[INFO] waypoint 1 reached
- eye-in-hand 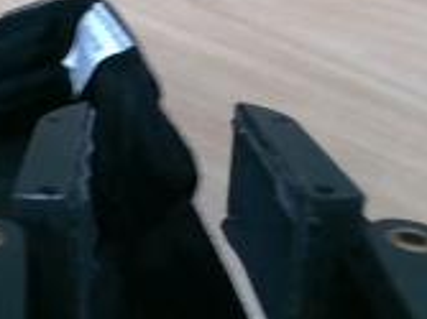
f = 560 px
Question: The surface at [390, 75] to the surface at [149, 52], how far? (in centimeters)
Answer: 9.3 centimetres

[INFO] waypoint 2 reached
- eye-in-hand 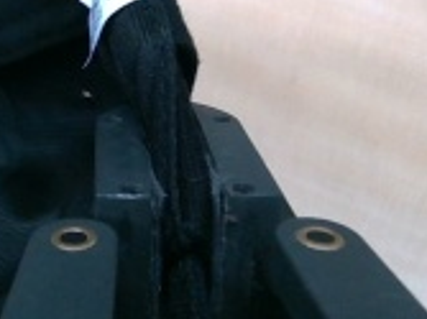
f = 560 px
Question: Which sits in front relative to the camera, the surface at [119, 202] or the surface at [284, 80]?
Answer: The surface at [119, 202]

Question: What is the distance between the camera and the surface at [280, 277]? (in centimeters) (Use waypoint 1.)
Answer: 8.7 centimetres

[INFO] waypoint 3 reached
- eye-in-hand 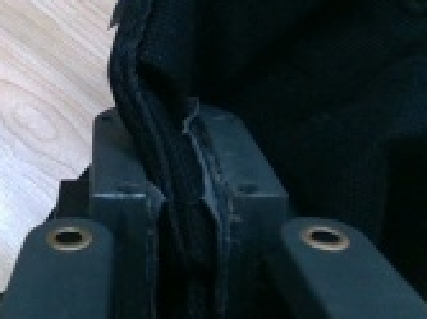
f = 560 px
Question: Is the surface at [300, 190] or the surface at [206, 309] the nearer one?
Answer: The surface at [206, 309]

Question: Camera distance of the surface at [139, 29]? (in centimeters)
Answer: 9.2 centimetres

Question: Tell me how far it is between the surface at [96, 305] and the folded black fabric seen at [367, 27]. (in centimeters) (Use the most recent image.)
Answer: 6.8 centimetres

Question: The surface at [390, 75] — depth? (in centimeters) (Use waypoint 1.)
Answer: 22.4 centimetres

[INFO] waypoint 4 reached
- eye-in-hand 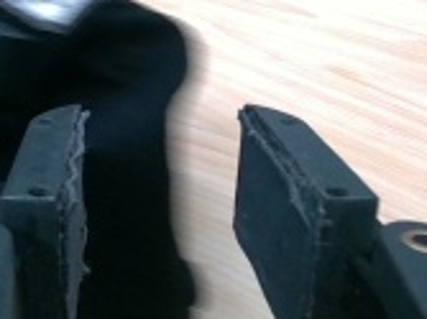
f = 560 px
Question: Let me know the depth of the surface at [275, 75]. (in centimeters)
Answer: 37.1 centimetres

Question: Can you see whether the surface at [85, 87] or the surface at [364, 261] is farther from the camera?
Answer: The surface at [85, 87]

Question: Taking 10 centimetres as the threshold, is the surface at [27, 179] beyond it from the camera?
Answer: No

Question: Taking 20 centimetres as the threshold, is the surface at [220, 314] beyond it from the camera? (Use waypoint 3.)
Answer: No

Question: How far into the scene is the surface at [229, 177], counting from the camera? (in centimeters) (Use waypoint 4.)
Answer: 30.7 centimetres

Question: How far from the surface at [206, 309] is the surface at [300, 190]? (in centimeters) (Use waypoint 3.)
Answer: 3.5 centimetres

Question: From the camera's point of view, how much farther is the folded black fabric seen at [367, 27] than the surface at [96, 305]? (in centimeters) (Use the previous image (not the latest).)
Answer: 4.1 centimetres

